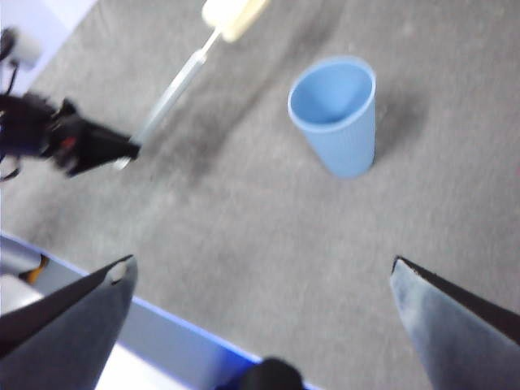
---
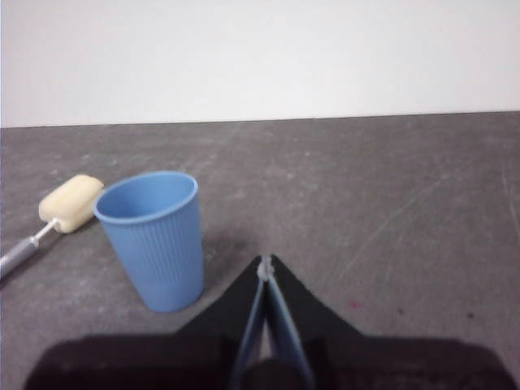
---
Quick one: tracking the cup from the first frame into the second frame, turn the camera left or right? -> left
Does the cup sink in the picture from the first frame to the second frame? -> yes
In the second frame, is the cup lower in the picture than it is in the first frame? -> yes
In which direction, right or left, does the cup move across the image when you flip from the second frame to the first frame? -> right
